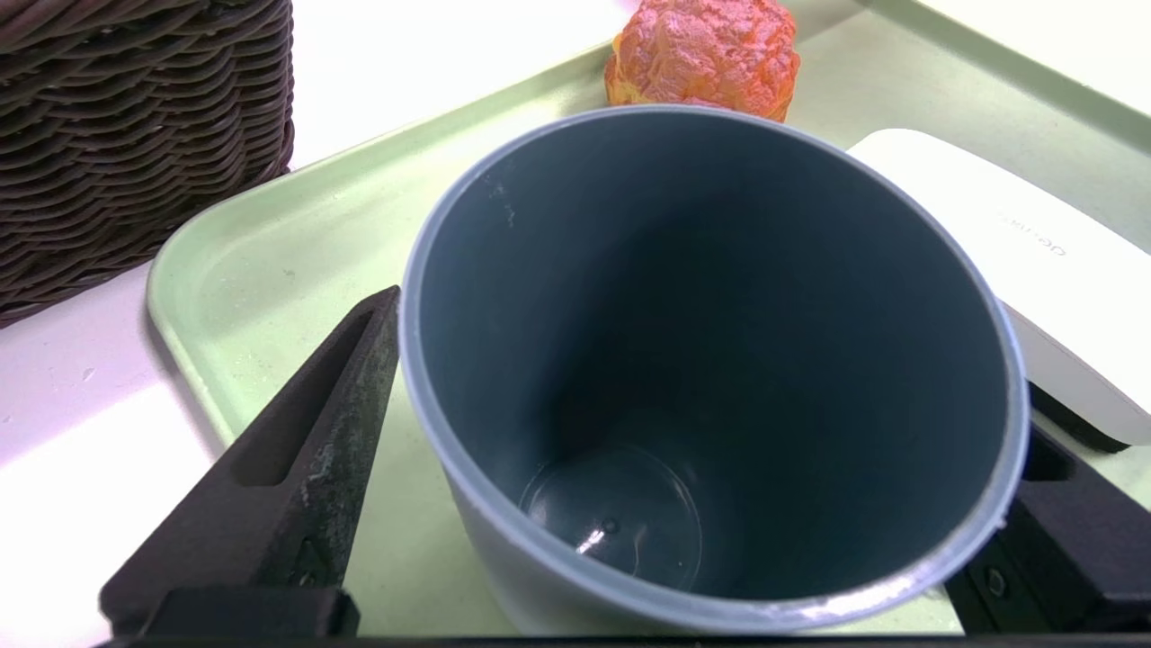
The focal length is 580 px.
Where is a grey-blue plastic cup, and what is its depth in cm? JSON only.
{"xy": [713, 367], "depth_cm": 12.5}
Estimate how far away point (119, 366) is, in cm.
17.4
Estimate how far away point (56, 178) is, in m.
0.148
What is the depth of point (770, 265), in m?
0.102
